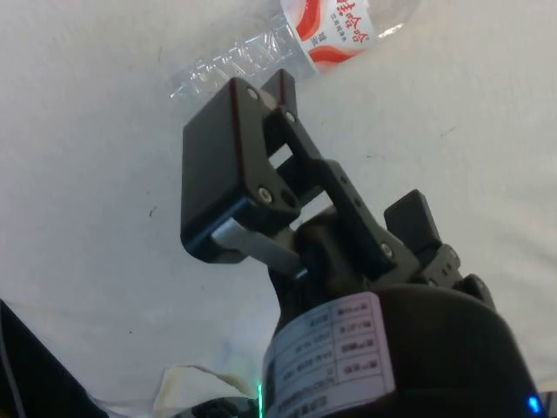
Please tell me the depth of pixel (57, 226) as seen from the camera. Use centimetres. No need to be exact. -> about 56 centimetres
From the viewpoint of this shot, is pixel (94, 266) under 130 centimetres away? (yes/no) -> yes
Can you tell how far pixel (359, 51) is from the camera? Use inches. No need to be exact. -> about 15 inches
